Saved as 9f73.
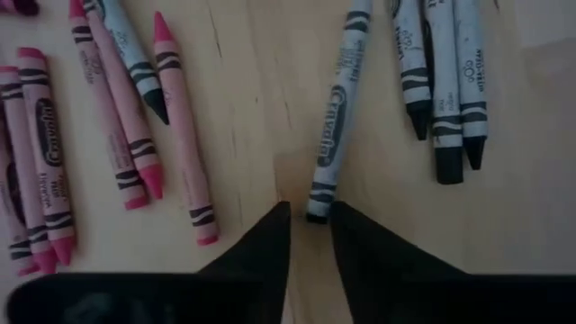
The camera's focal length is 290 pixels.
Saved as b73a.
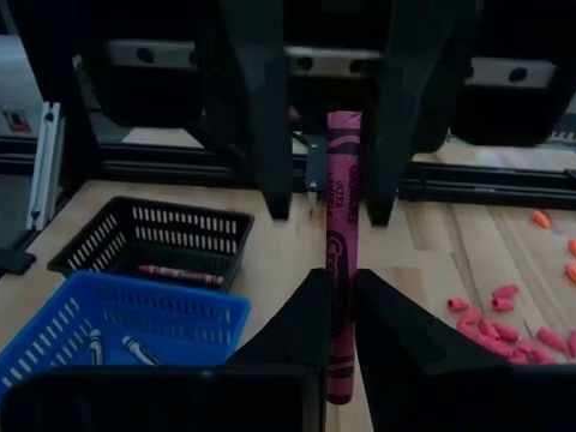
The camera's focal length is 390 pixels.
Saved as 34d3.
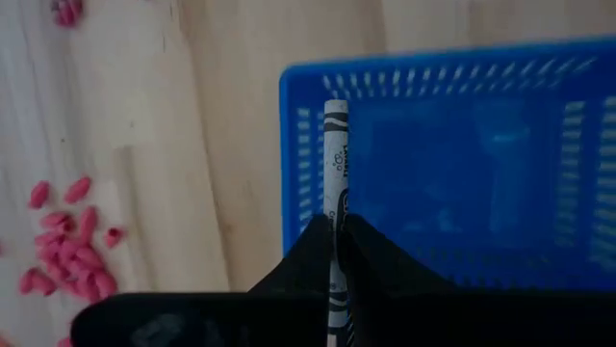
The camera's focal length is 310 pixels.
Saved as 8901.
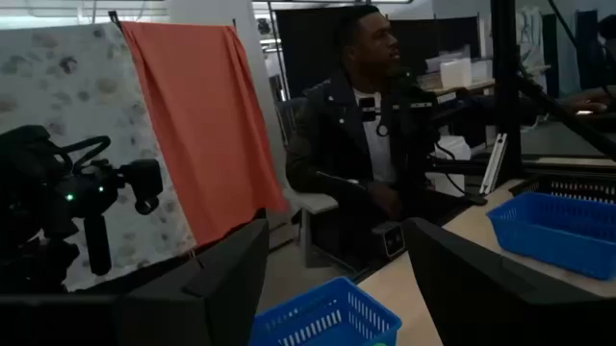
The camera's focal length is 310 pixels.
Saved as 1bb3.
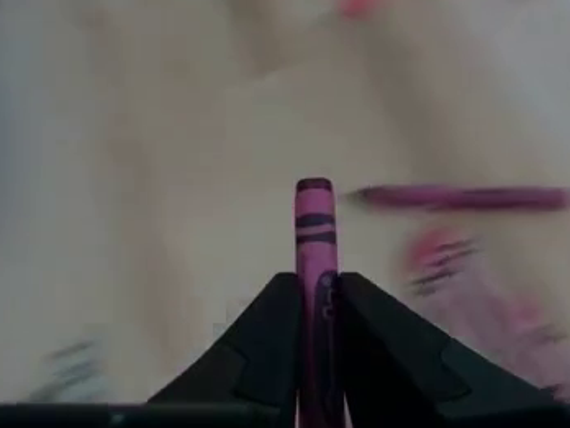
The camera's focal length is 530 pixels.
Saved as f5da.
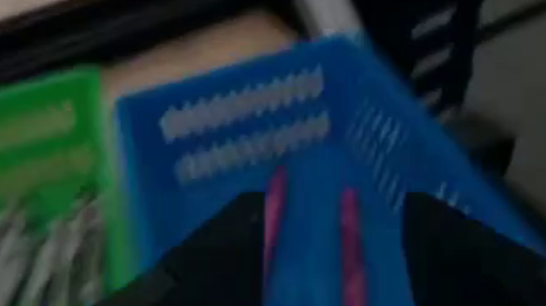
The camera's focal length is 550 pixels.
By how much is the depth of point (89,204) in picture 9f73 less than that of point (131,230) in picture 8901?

816 millimetres

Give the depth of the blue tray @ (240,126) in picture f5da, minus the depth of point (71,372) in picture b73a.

221 millimetres

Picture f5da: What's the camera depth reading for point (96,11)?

370 millimetres

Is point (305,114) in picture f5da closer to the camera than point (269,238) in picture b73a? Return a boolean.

true

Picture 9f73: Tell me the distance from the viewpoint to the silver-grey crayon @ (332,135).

102 millimetres

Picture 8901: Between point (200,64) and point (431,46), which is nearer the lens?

point (200,64)

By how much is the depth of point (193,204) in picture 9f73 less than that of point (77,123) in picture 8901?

771 millimetres

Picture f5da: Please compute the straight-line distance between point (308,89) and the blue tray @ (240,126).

36 millimetres

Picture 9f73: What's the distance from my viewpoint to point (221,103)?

113 millimetres

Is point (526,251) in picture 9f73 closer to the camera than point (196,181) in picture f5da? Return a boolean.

true

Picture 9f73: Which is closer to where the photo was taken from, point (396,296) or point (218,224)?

point (396,296)

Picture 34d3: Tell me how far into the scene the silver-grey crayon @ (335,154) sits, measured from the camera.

104 millimetres

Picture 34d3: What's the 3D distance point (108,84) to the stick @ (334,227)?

248 millimetres

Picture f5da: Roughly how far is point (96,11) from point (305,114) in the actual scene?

188 millimetres

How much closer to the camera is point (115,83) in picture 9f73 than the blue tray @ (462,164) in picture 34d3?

71 millimetres

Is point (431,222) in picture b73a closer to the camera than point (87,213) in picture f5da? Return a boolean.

false

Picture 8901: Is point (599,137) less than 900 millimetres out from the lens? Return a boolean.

true

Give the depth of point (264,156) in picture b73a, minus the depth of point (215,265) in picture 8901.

26 millimetres

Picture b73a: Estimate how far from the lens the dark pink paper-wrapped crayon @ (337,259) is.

99 millimetres

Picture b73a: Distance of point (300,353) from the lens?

62 millimetres

